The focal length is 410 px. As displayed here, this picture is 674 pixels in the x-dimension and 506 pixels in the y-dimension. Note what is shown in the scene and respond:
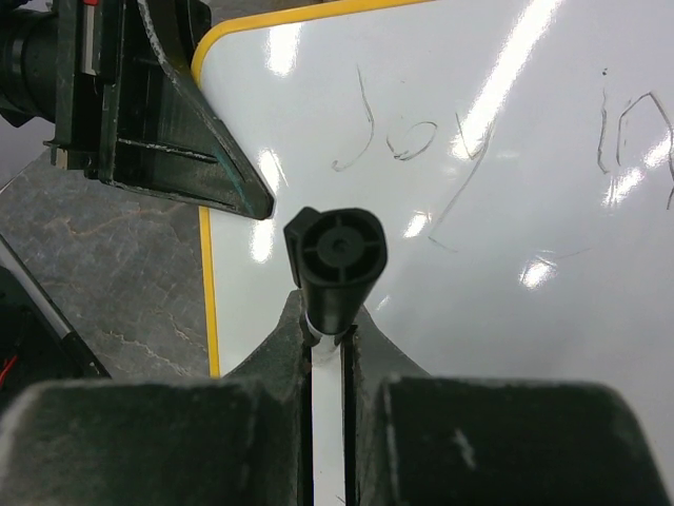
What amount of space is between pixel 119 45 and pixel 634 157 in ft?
0.730

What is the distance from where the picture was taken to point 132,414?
0.109 ft

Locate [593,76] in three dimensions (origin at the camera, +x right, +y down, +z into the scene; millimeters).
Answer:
(96, -66, 151)

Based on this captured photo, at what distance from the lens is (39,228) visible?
470mm

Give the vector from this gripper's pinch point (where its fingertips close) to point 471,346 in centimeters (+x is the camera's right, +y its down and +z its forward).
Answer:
(6.2, 2.3, 3.2)

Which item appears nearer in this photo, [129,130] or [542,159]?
[542,159]

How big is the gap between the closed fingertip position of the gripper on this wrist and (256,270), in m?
0.073

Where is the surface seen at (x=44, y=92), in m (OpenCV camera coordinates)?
(-0.148, -0.082, 0.208)

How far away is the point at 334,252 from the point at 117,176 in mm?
178

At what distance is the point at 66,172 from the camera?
50.9 centimetres

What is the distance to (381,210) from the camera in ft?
0.607

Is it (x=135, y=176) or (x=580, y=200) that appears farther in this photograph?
(x=135, y=176)

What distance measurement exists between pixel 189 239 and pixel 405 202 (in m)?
0.276

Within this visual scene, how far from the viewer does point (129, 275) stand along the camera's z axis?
0.396m

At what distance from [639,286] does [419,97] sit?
11.4 cm

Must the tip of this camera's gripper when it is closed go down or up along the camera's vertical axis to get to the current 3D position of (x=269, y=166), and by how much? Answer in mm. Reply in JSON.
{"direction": "up", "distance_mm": 61}

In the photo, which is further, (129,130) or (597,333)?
(129,130)

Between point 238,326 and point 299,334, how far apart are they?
124 mm

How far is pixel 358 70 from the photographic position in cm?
17.9

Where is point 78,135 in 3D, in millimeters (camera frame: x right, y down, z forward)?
(-123, -57, 195)

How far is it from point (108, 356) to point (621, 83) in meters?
0.397

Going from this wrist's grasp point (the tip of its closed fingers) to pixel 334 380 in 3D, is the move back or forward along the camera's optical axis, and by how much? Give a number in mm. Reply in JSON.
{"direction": "forward", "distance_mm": 59}

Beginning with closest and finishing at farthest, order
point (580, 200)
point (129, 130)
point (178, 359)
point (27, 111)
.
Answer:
point (580, 200)
point (129, 130)
point (27, 111)
point (178, 359)

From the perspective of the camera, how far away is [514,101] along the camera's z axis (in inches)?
6.34

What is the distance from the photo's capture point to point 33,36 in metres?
0.203

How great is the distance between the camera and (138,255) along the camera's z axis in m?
0.405

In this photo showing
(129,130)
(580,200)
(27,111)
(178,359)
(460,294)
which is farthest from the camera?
(178,359)
